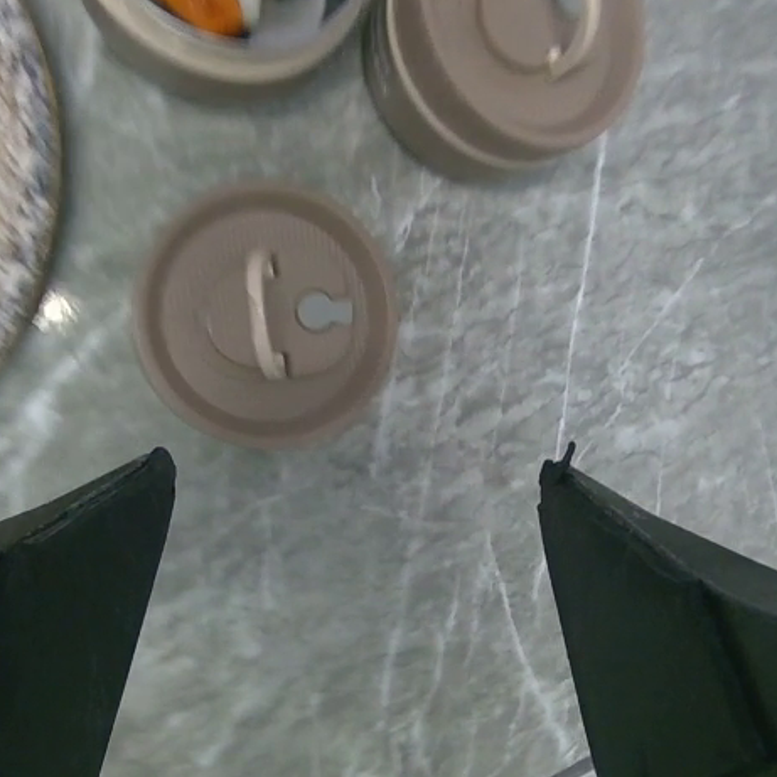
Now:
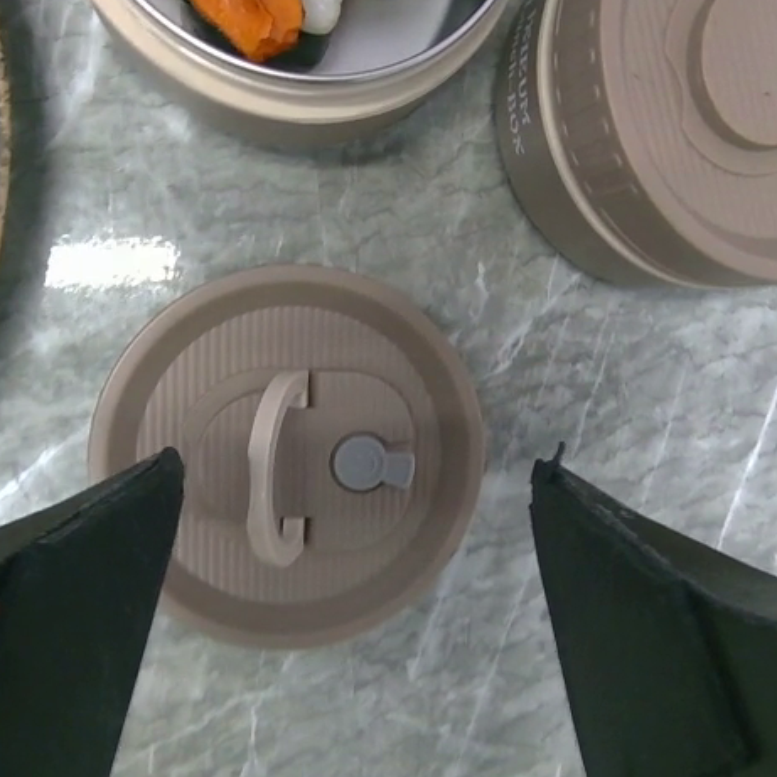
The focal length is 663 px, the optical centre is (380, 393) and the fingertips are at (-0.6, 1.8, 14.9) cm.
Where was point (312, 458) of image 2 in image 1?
[283, 311]
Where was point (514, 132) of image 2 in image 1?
[381, 81]
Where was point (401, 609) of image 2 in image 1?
[358, 424]
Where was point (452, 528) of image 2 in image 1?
[383, 353]
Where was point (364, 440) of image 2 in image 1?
[316, 296]
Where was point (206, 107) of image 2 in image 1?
[179, 79]
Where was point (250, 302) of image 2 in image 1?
[224, 210]
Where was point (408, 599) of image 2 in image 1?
[361, 412]
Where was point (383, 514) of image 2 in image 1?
[336, 346]
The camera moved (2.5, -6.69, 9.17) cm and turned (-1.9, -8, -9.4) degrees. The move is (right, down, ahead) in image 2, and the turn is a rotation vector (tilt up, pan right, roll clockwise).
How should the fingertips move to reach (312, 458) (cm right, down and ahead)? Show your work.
In image 1: (283, 311)
Lens distortion: small
With the camera's turn undone = (283, 311) rotated by (1.9, 8, 9.4) degrees = (392, 282)
Disparity in y = 282 − 458 = -176 px
Pixels from centre = 282 − 393 = -111 px
Depth = (focal length × move down − pixels from centre × move ahead) / disparity = (663 × (-6.69) − (-111) × 9.17) / (-176) = (-4435.47 − (-1017.87)) / (-176) = -3417.6 / (-176) = 19.4 cm
Right of the camera = (x − centre x) × depth / focal length = (312 − 380) × 19.4 / 663 = -2.0 cm
Down from the camera = (y − centre y) × depth / focal length = (458 − 393) × 19.4 / 663 = 1.9 cm
Offset = (right, down, depth) − fingertips = (-2.0, 1.9, 19.4) − (-0.6, 1.8, 14.9) = (-1.4, 0.1, 4.5) cm
Is that point where the fingertips would close? no
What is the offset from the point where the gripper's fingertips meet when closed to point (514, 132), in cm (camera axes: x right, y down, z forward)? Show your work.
In image 1: (381, 81)
Lens distortion: small
With the camera's turn undone = (381, 81) rotated by (1.9, 8, 9.4) degrees = (529, 61)
Disparity in y = 61 − 132 = -71 px
Pixels from centre = 61 − 393 = -332 px
Depth = (focal length × move down − pixels from centre × move ahead) / disparity = (663 × (-6.69) − (-332) × 9.17) / (-71) = (-4435.47 − (-3044.44)) / (-71) = -1391.03 / (-71) = 19.6 cm
Right of the camera = (x − centre x) × depth / focal length = (514 − 380) × 19.6 / 663 = 4.0 cm
Down from the camera = (y − centre y) × depth / focal length = (132 − 393) × 19.6 / 663 = -7.7 cm
Offset = (right, down, depth) − fingertips = (4.0, -7.7, 19.6) − (-0.6, 1.8, 14.9) = (4.6, -9.5, 4.7) cm
Is that point where the fingertips would close? no
